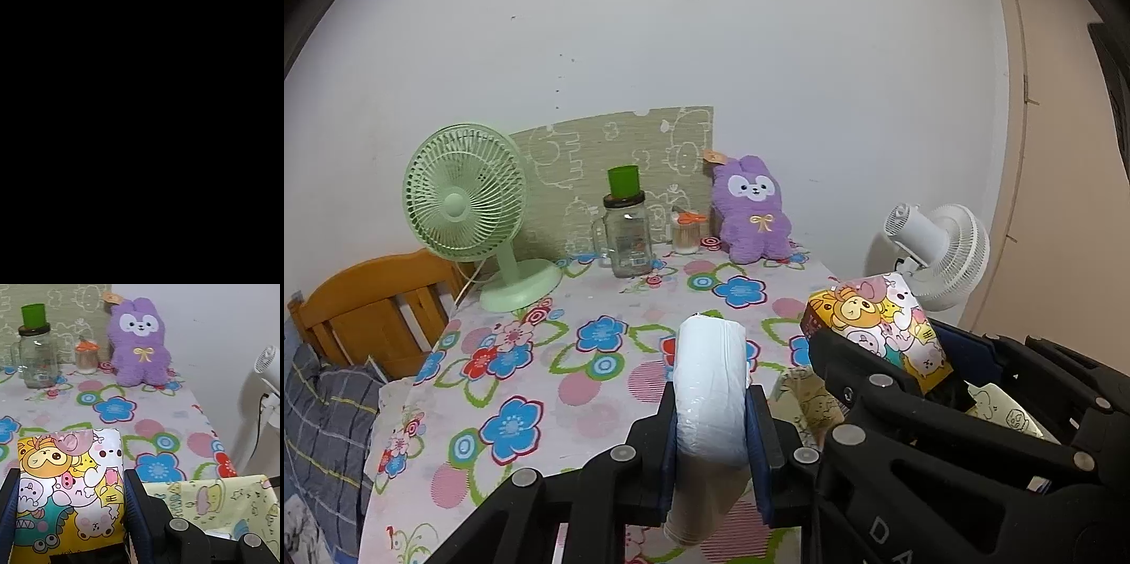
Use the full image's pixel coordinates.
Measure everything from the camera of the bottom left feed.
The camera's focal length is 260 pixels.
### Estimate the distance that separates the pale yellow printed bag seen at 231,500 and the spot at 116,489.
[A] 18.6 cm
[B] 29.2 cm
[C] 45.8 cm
[A] 18.6 cm

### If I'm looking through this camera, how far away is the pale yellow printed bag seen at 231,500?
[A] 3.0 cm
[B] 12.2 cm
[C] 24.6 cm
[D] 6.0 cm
[C] 24.6 cm

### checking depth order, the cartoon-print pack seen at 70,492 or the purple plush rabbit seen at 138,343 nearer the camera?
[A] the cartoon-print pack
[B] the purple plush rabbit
[A] the cartoon-print pack

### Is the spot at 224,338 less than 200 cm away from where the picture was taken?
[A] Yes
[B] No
[A] Yes

